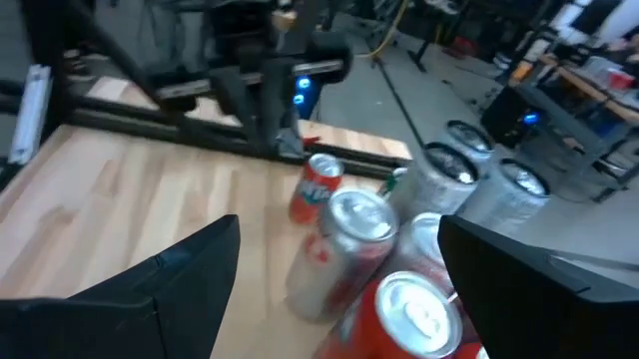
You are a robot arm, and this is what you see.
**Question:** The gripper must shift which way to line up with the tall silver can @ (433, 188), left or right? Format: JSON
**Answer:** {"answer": "right"}

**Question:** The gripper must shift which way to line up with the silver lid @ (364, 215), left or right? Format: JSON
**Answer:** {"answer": "right"}

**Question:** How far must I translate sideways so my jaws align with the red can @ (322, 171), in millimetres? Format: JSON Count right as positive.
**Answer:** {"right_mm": -3}

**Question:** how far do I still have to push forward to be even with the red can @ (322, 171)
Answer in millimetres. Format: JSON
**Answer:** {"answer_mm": 381}

